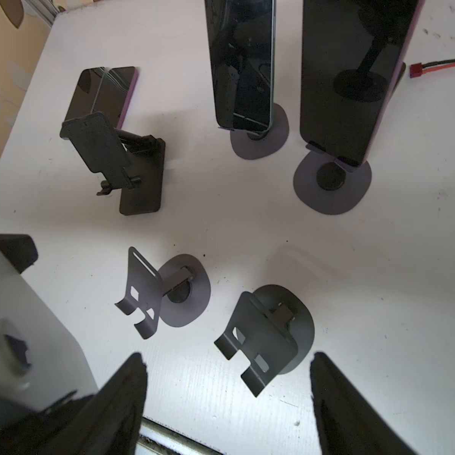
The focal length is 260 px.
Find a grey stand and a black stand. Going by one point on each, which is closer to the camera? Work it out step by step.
Grey stand: at (250, 149), depth ≈ 35.5 cm
Black stand: at (144, 150), depth ≈ 41.4 cm
Compare the depths: 35.5 < 41.4
Closer to the camera: grey stand
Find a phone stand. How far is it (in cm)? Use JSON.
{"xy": [182, 278], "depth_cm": 31.6}
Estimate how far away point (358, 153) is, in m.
0.231
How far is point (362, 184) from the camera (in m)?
0.292
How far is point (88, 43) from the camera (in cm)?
57.2
